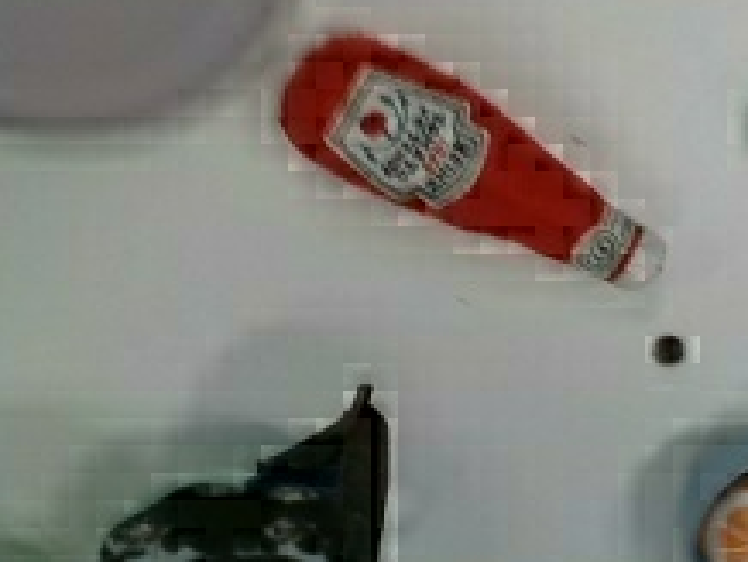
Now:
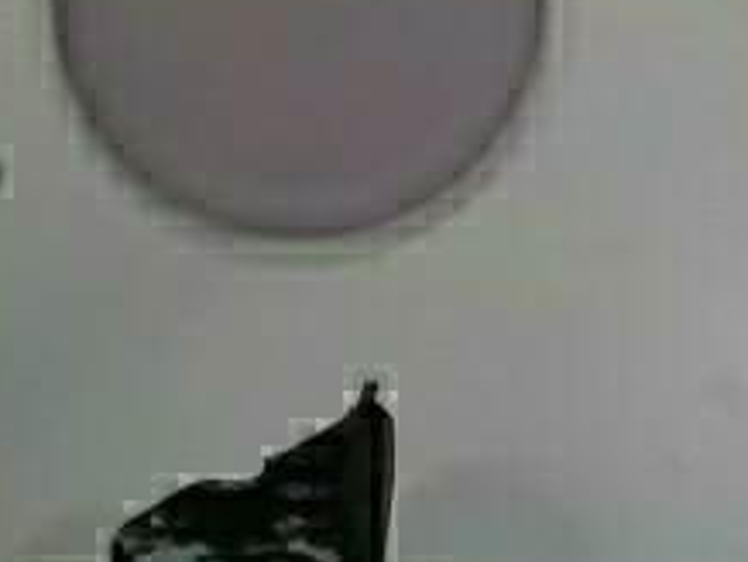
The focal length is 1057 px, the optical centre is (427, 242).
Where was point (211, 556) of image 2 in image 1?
on the gripper
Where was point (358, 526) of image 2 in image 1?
on the gripper
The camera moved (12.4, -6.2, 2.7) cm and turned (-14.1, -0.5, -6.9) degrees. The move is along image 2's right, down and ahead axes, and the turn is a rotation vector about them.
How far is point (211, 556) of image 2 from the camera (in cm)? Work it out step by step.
Match in image 1: it moves with the camera, so can't triangulate
Depth ≈ 10.8 cm
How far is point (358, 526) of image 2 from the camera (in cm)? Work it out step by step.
Match in image 1: it moves with the camera, so can't triangulate
Depth ≈ 11.6 cm
